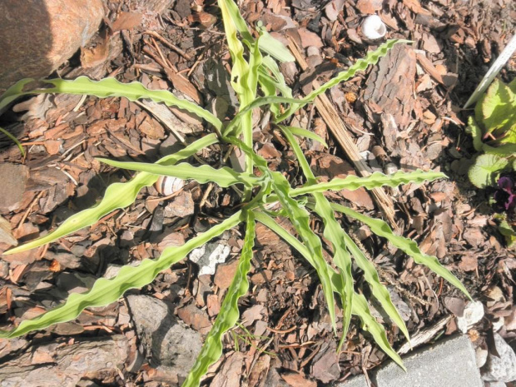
the purple pansy flower measured length	0.045 m
the broken stick at (345, 141) measured length	0.262 m
the wavy green leaf at (329, 233) measured length	0.227 m
nearer of the wavy green leaf at (329, 233) and the purple pansy flower	the wavy green leaf
estimated 3D distance, the wavy green leaf at (329, 233) to the white stone fragment at (210, 256)	0.135 m
